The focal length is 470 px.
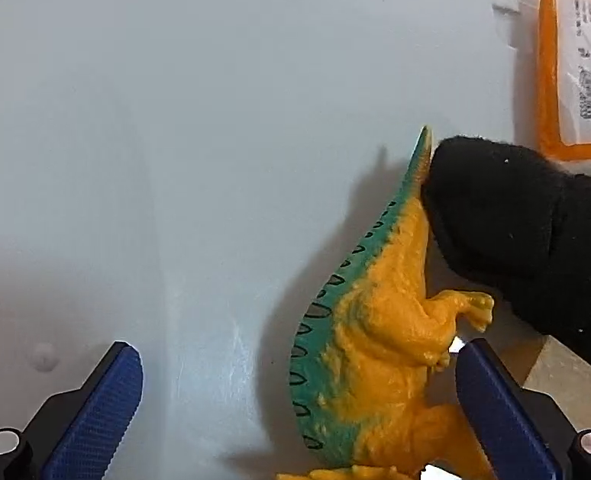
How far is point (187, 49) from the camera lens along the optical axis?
14.7 cm

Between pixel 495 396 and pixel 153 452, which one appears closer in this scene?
pixel 495 396

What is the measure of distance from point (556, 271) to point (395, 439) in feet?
0.192

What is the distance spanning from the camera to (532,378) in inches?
4.14

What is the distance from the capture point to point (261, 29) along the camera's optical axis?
0.513 ft

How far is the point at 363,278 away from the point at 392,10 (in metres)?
0.123

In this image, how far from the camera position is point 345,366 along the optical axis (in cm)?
10.3

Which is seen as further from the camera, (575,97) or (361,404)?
(575,97)

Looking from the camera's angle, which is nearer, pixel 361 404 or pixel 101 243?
pixel 361 404

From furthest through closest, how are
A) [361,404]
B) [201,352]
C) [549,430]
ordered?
1. [201,352]
2. [361,404]
3. [549,430]

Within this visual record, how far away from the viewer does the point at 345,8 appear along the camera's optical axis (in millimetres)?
168

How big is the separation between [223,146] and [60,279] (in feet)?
0.204

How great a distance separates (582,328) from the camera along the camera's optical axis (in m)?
0.109

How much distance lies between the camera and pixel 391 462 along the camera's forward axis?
0.098 meters

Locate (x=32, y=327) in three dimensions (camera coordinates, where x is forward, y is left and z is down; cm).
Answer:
(11.3, 7.2, 2.4)

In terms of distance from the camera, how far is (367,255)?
0.383 ft

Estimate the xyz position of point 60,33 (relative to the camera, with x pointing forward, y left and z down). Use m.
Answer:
(0.139, 0.083, -0.072)

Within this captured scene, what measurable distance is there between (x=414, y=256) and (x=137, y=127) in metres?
0.090

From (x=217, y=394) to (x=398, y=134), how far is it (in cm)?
10.1

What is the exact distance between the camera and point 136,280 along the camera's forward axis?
0.124 metres

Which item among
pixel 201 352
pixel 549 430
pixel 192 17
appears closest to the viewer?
pixel 549 430

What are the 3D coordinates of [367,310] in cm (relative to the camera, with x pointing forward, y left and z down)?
(10.5, -1.6, 1.6)

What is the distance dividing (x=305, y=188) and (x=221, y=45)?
0.194 ft
